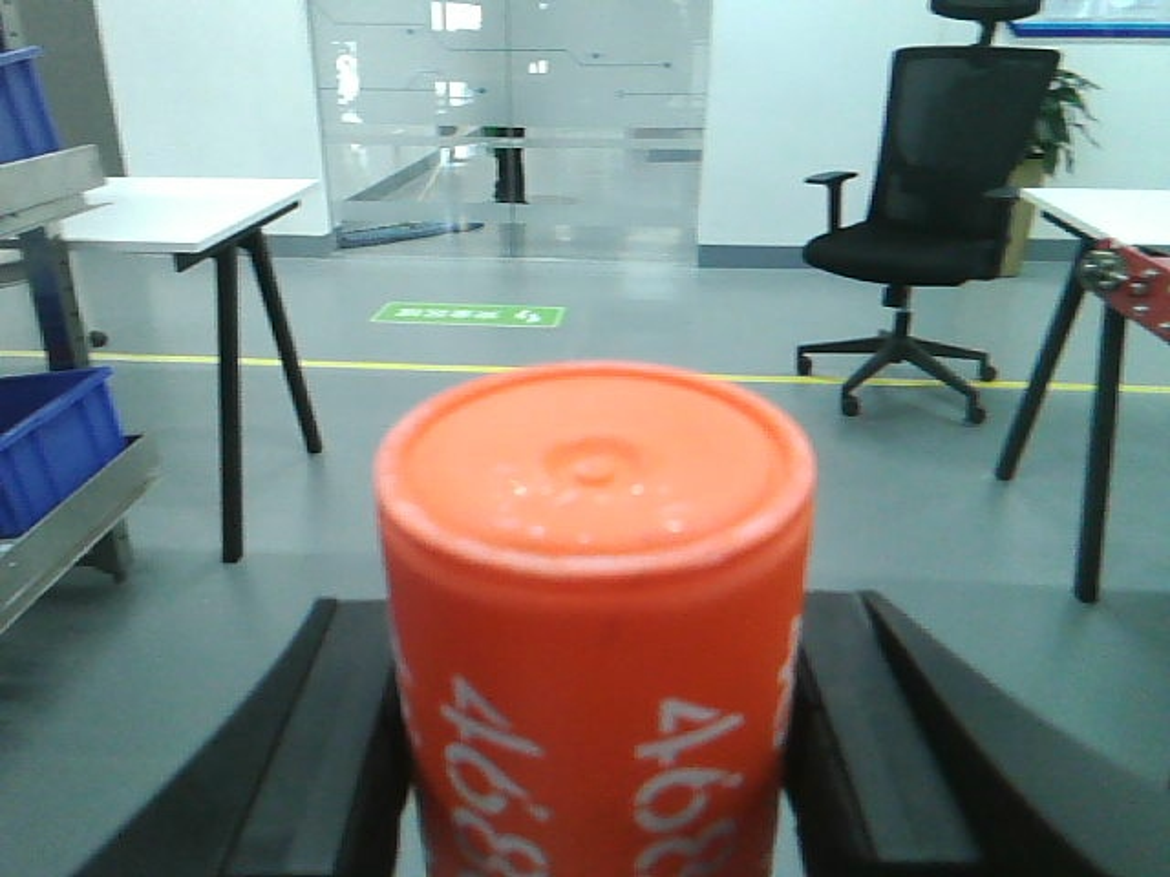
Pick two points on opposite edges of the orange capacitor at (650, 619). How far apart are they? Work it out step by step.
True span ≈ 3.8 cm
Edges: (392, 619), (801, 619)
Span in the image = 801 - 392 = 409 px
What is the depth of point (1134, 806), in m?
0.067
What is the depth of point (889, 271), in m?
2.512
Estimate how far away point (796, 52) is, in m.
3.904
